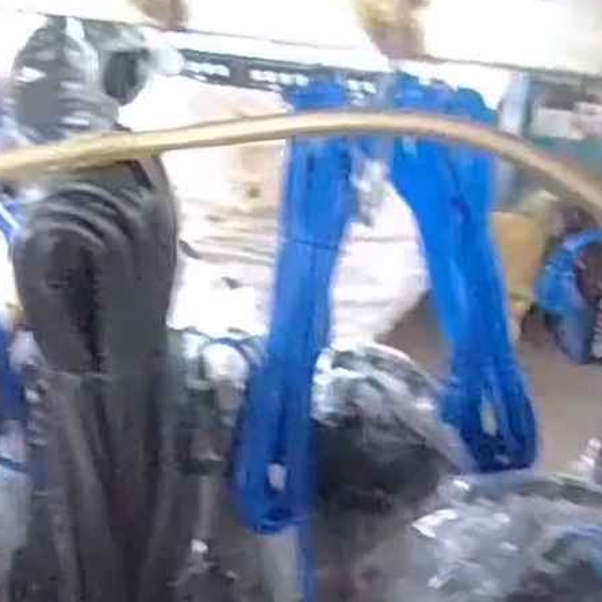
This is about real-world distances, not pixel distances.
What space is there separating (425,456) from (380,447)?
0.04 meters

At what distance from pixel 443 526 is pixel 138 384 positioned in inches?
12.27

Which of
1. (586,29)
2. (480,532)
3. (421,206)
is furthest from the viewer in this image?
(421,206)

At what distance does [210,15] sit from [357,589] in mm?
576

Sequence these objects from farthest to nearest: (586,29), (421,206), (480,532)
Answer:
(421,206) → (480,532) → (586,29)

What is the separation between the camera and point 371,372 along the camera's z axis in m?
0.85

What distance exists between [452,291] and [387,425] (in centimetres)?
12.5

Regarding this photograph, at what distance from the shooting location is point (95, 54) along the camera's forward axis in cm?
76.8

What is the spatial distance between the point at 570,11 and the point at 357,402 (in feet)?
1.57

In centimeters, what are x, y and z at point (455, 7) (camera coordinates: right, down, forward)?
(6.8, -12.9, 43.5)

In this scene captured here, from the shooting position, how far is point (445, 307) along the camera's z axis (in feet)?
2.71

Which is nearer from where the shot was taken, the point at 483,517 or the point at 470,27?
the point at 470,27

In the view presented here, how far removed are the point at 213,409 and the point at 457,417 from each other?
223mm

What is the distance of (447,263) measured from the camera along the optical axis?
2.686 feet

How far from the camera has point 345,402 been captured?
33.71 inches

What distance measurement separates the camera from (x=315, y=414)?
2.851 ft

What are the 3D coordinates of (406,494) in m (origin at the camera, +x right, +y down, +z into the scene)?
(0.090, 0.165, 0.851)

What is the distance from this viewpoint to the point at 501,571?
2.235ft

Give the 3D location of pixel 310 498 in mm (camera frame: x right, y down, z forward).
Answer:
(8, 173, 877)

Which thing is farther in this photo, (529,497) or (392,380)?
(392,380)

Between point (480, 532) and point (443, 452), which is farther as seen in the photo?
point (443, 452)

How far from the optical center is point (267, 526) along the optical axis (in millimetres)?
885

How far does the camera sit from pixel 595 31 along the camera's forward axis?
1.379ft
